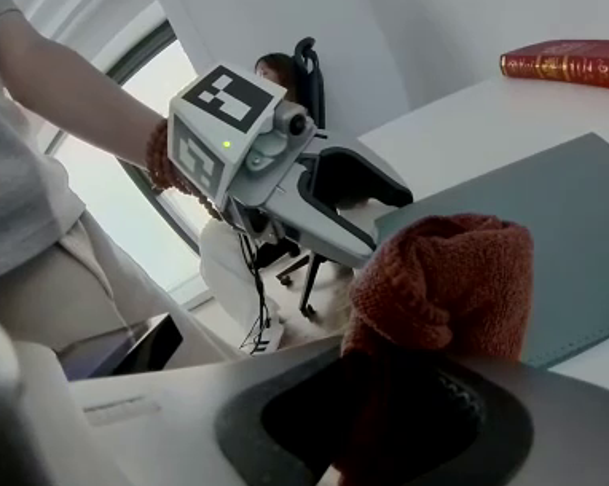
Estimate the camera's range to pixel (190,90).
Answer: 0.154 meters.
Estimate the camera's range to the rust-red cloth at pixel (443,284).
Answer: 0.074 meters.
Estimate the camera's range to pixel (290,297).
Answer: 1.454 meters.
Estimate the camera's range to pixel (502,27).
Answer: 0.353 meters.
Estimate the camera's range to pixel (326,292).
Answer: 1.291 meters.
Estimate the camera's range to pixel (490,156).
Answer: 0.190 meters.
